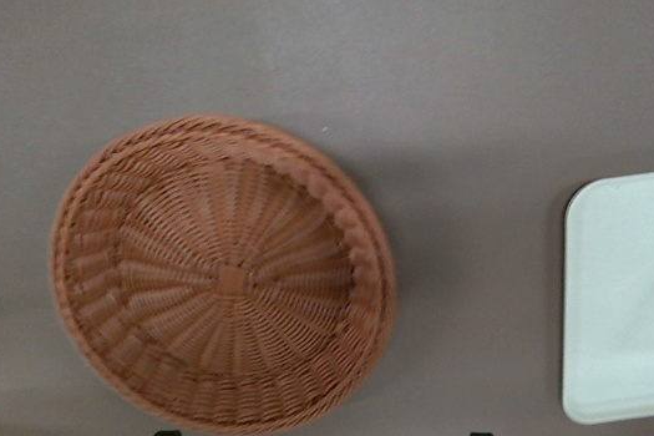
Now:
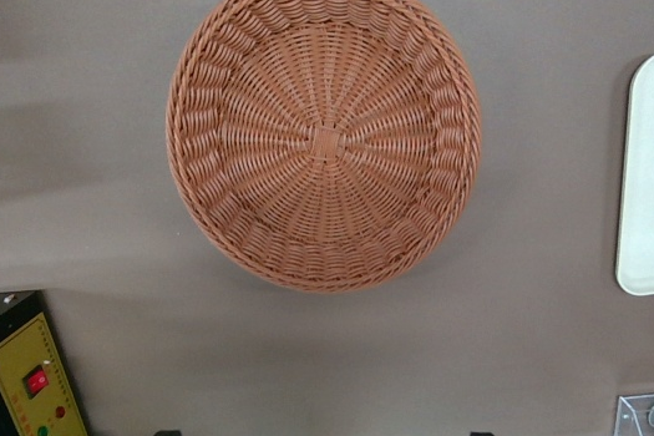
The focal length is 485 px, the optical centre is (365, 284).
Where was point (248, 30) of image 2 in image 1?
[137, 173]
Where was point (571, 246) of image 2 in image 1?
[512, 372]
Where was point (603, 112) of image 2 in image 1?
[538, 240]
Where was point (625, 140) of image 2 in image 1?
[565, 267]
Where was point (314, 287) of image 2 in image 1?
[224, 431]
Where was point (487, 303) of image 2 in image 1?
[424, 429]
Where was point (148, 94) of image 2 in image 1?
[42, 229]
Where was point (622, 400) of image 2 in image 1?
out of view
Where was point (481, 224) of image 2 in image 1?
[412, 353]
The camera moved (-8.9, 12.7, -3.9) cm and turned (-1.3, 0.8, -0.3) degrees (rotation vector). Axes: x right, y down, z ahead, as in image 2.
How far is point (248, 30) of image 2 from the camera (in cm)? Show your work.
Same point in image 1: (137, 173)
Lens distortion: small
Corrected for the turn = (137, 173) rotated by (1.3, -0.8, 0.3) degrees = (128, 159)
Shift in y = 159 − 30 = 129 px
Pixels from centre = 159 − 284 = -125 px
Depth = (focal length × move down − pixels from centre × move ahead) / shift = (485 × 12.7 − (-125) × (-3.9)) / 129 = (6159.5 − 487.5) / 129 = 5672 / 129 = 44.0 cm
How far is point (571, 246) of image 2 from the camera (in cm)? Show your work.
Same point in image 1: (512, 372)
Lens distortion: small
Corrected for the turn = (512, 372) rotated by (1.3, -0.8, 0.3) degrees = (504, 361)
Shift in y = 361 − 246 = 115 px
Pixels from centre = 361 − 284 = 77 px
Depth = (focal length × move down − pixels from centre × move ahead) / shift = (485 × 12.7 − 77 × (-3.9)) / 115 = (6159.5 − (-300.3)) / 115 = 6459.8 / 115 = 56.2 cm
